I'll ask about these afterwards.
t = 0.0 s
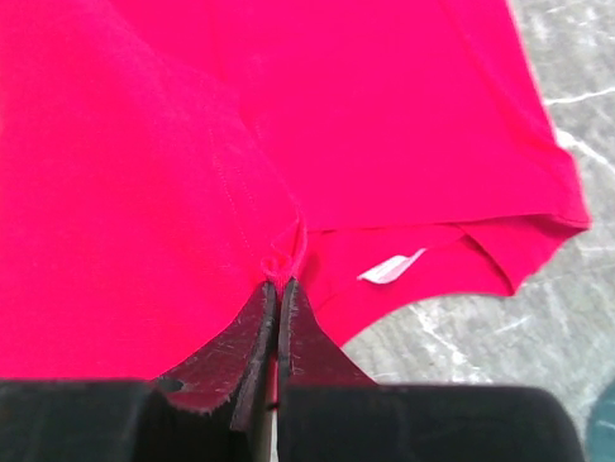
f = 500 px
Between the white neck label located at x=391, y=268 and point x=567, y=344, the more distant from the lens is point x=567, y=344.
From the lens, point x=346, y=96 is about 28.7 cm away.
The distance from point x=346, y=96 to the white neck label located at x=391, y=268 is 10.1 cm.
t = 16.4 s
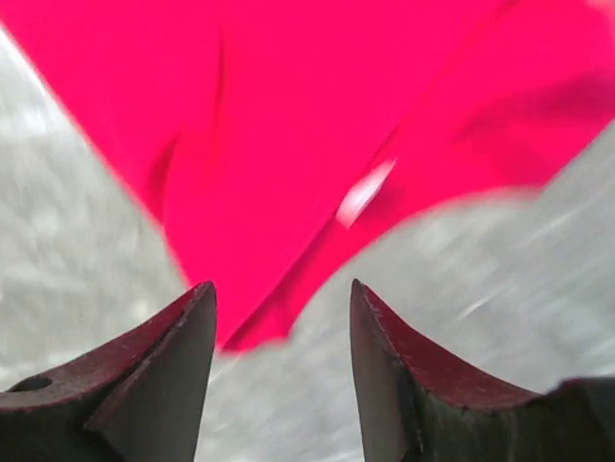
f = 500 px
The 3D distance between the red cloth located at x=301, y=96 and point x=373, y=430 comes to 18.4 cm.
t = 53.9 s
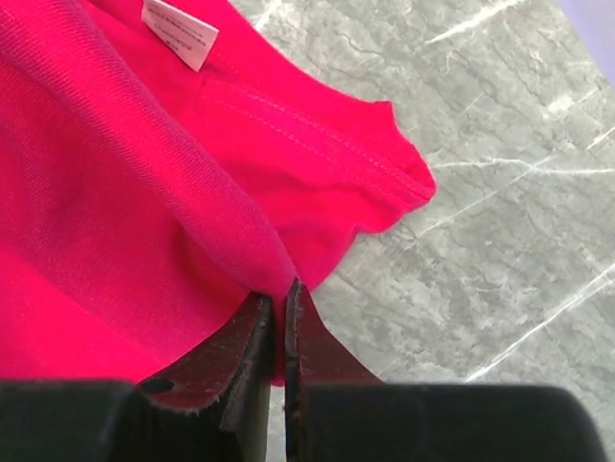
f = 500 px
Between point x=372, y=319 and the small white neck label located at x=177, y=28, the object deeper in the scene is point x=372, y=319.
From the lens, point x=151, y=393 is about 7.0 cm away.
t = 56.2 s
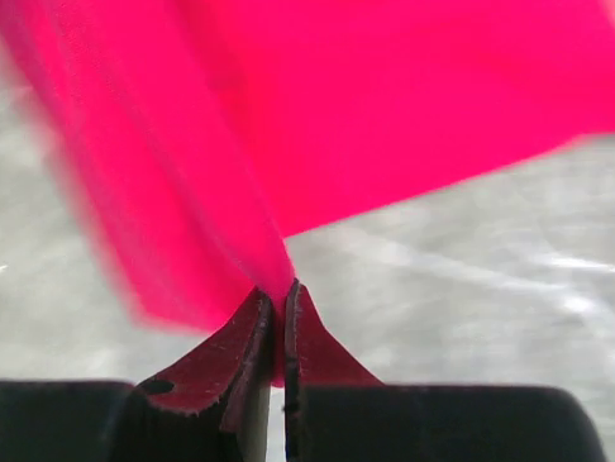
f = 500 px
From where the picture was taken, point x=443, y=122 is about 27.2 cm away.
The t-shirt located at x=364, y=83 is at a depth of 26.0 cm.
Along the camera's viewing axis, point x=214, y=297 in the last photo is 27.5 cm out.
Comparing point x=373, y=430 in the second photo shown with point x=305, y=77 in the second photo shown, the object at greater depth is point x=305, y=77 in the second photo shown.
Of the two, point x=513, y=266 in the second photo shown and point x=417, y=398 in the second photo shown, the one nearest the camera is point x=417, y=398 in the second photo shown.
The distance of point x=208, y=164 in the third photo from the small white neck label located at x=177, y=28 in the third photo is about 7.1 cm.
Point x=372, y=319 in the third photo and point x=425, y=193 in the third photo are 5.9 cm apart.
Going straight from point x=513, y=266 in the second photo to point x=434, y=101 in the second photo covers 10.3 cm.
